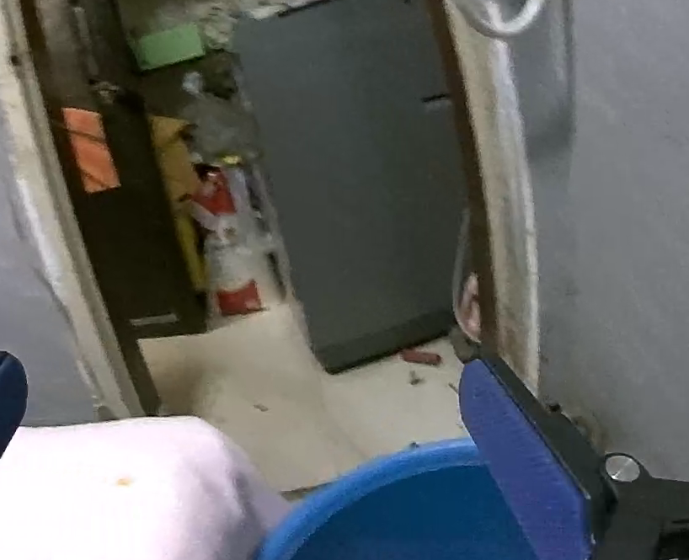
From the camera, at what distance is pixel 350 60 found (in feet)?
3.395

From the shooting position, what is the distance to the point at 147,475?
305 mm

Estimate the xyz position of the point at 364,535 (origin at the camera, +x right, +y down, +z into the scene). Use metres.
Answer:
(0.026, 0.215, 0.401)

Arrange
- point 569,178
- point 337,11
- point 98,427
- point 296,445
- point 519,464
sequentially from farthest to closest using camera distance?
point 296,445 → point 337,11 → point 569,178 → point 98,427 → point 519,464

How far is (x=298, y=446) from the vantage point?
1082 millimetres

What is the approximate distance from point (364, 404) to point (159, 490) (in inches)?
35.66

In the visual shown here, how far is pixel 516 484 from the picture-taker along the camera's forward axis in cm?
9.2

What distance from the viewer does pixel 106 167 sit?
1.435 m

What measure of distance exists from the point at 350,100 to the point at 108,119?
80.6 centimetres

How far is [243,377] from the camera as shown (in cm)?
137.2

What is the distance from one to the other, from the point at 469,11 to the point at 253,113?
56.6cm

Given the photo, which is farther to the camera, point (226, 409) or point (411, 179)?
point (226, 409)

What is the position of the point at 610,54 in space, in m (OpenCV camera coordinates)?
(0.377, -0.280, 0.589)

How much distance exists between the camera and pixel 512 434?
0.095 meters

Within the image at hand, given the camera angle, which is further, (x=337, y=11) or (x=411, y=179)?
(x=411, y=179)

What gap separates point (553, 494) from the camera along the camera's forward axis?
3.11 inches

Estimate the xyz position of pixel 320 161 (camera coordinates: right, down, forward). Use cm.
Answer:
(-4.9, -25.3, 108.9)

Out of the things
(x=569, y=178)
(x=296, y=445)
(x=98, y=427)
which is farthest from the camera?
(x=296, y=445)

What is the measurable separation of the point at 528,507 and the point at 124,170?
158.8 centimetres

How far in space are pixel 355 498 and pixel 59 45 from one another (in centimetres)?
153.0

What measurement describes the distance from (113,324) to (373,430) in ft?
1.893

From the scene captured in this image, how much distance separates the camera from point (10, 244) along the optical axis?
686mm

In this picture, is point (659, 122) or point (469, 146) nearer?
point (659, 122)
